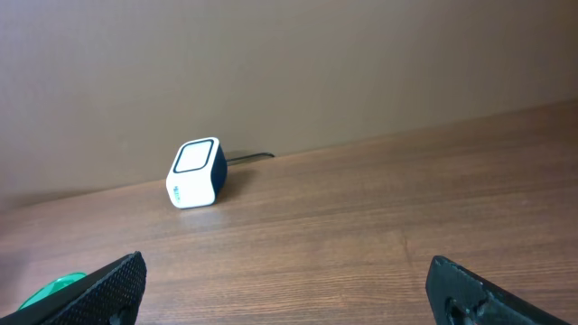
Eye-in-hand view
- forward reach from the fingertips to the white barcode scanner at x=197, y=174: 38.2 cm.
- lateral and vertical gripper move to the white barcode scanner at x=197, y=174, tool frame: Left 15.8 cm, down 16.2 cm.
